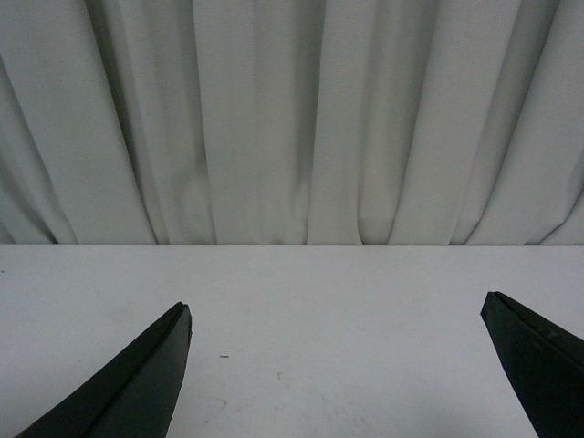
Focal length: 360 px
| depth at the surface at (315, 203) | 503 mm. |
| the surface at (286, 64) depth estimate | 407 mm. |
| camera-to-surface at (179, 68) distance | 418 mm. |
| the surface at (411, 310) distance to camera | 443 mm. |
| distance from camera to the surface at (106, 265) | 524 mm. |
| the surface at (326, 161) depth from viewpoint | 461 mm. |
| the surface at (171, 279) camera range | 495 mm. |
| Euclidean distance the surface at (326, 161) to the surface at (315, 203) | 67 mm. |
